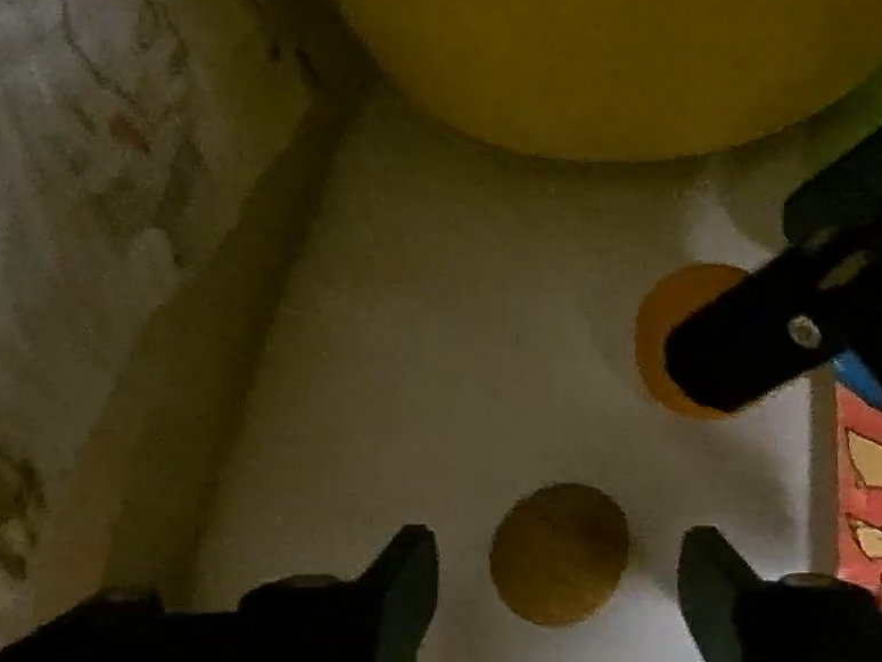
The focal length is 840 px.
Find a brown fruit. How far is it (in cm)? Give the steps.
Location: (559, 554)
Edges: (506, 608), (614, 500)
Span in the image = sqrt((614 - 506)^2 + (608 - 500)^2) = 153 px
Physical span: about 3.2 cm
Depth = focal length * physical span / span in the image = 840 * 3.2 / 153 = 17.6 cm
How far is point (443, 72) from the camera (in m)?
0.19
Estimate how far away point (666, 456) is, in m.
0.18
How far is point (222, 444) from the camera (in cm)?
20.5
